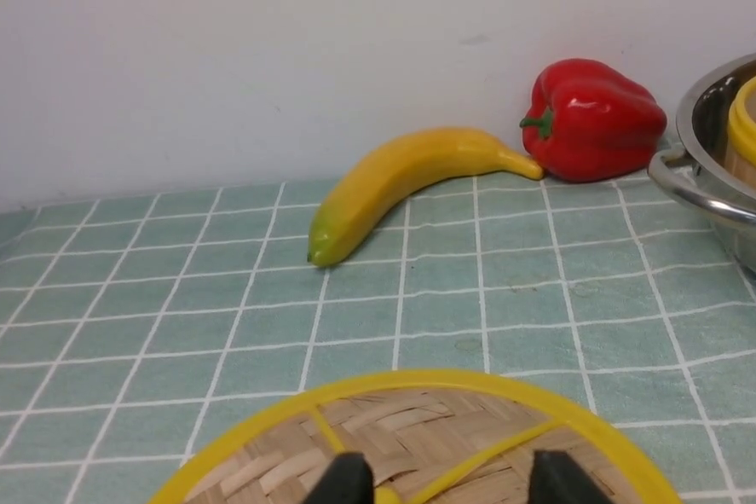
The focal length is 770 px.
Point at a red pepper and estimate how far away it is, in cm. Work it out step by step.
Position in the image: (595, 118)
Endpoints: (564, 179), (617, 72)
Size in the image = sqrt((617 - 564)^2 + (179 - 72)^2) = 119 px
Real size: about 7.6 cm
Depth = focal length * real size / size in the image = 770 * 7.6 / 119 = 49.2 cm
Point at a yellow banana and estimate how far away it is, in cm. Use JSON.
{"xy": [428, 156], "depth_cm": 53.1}
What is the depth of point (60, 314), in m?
0.466
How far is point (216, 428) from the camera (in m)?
0.370
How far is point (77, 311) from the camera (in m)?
0.466
